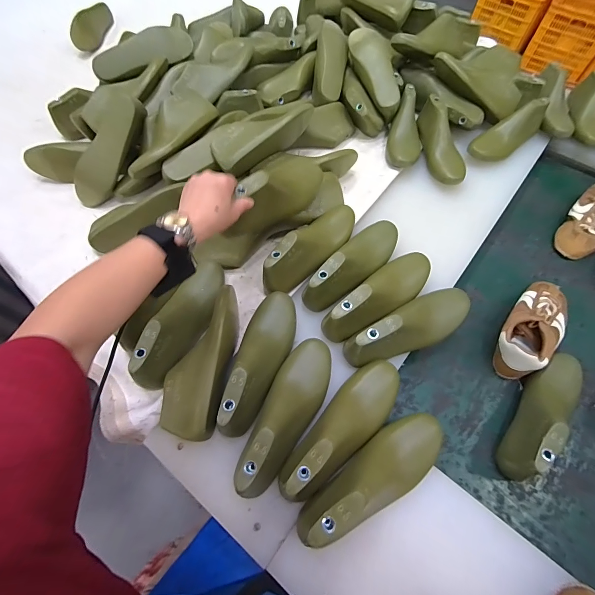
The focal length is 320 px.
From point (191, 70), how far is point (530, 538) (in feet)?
3.485

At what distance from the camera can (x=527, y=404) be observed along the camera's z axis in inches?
20.54

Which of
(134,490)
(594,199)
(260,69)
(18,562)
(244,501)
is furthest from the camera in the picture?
(134,490)

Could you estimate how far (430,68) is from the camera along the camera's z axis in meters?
0.796

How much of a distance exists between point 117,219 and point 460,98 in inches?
32.44

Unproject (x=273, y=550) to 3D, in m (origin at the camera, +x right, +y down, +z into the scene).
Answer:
(-0.032, 0.332, 0.416)

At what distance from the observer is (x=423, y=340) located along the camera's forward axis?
51.3 centimetres

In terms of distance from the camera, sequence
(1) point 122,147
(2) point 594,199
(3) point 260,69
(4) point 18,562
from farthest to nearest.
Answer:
(3) point 260,69 > (2) point 594,199 > (1) point 122,147 > (4) point 18,562

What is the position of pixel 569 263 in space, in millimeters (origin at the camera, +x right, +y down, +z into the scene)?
(584, -73, 683)

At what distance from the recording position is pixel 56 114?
737mm

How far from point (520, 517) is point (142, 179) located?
2.917 ft

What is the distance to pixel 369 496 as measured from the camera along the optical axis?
1.226ft

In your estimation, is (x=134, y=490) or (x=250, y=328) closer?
(x=250, y=328)

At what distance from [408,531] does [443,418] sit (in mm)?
182

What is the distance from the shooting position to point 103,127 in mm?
633

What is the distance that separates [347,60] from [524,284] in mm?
681

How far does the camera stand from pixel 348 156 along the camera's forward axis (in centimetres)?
68.7

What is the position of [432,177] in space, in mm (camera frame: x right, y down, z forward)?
(301, -267, 707)

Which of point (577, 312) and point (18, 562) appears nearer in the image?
point (18, 562)

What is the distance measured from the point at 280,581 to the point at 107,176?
0.752 meters

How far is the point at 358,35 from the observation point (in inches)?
30.50

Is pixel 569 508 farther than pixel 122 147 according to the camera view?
No

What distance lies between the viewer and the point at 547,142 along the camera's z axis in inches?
31.23
